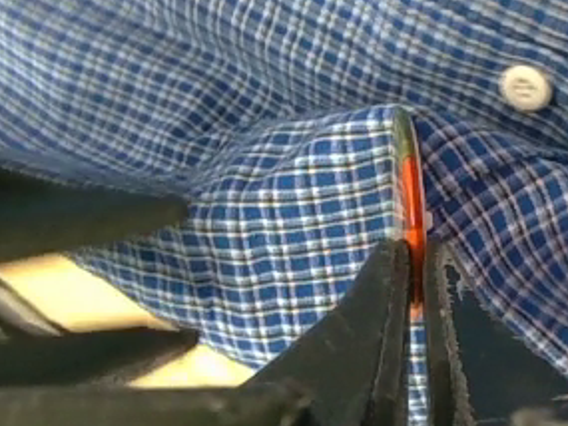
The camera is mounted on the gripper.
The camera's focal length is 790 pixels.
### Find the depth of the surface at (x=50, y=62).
0.283 m.

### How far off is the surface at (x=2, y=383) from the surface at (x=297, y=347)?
0.106 m.

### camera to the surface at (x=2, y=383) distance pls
0.181 m.

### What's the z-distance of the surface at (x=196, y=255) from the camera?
0.203 m.

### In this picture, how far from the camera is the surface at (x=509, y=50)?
0.190 m.

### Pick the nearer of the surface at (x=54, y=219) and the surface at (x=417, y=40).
The surface at (x=54, y=219).

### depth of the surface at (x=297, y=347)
0.096 m.

